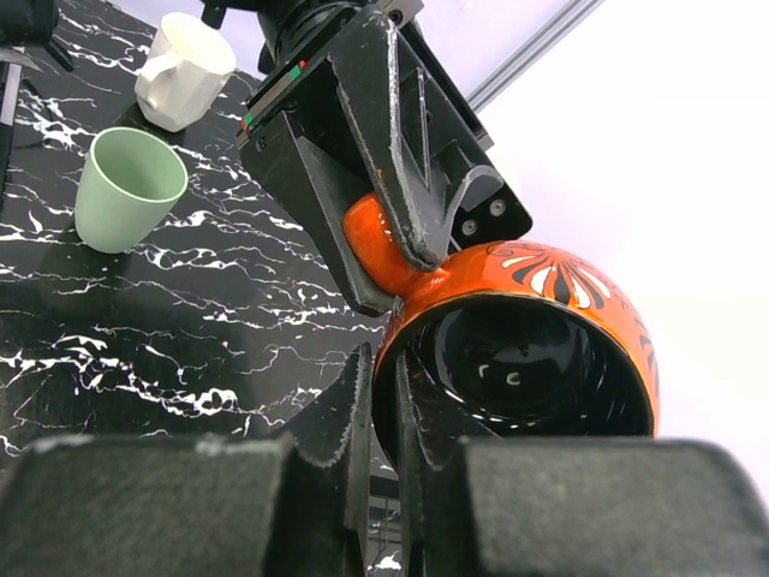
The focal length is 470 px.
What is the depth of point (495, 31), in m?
0.857
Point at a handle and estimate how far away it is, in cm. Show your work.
Pixel: (161, 65)
Endpoints: (144, 96), (166, 53)
Apparent size = sqrt((166 - 144)^2 + (96 - 53)^2) = 48 px
Actual size: about 4.9 cm
Depth = focal length * actual size / apparent size = 470 * 4.9 / 48 = 48.0 cm
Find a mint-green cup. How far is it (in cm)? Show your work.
Pixel: (135, 174)
Endpoints: (82, 239), (159, 139)
Apparent size = sqrt((159 - 82)^2 + (239 - 139)^2) = 126 px
Actual size: about 11.7 cm
Depth = focal length * actual size / apparent size = 470 * 11.7 / 126 = 43.6 cm
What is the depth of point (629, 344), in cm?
11.2
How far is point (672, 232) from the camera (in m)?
0.692
